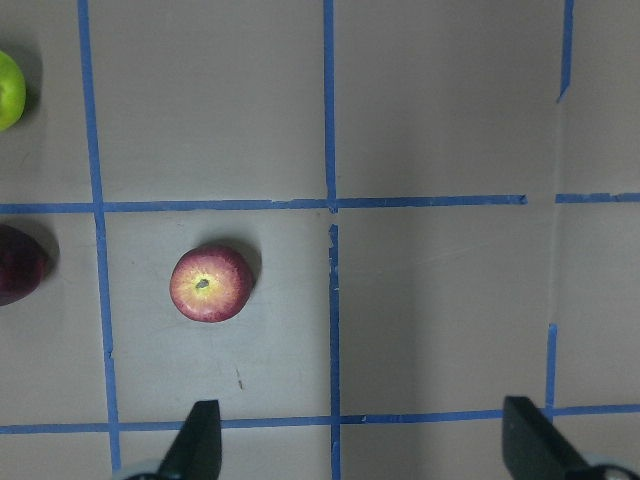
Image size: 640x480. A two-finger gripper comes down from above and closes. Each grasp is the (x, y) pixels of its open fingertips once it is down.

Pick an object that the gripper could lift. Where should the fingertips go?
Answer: [[179, 250], [247, 312]]

